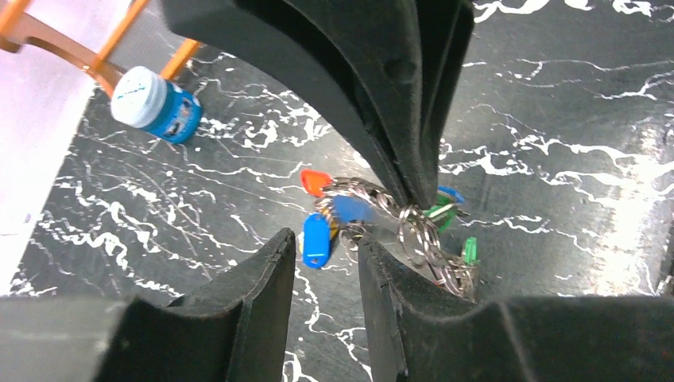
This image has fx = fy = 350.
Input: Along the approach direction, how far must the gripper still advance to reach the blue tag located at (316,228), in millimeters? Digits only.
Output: 77
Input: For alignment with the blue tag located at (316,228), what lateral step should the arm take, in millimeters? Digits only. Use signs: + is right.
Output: -9
